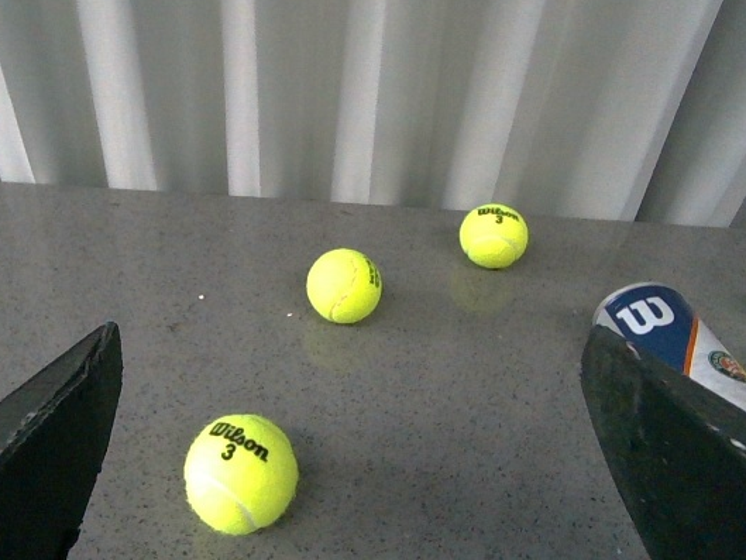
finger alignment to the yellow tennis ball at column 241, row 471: 2 in left, 8 in down
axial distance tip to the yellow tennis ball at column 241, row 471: 5 in
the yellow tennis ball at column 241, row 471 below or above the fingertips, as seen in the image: below
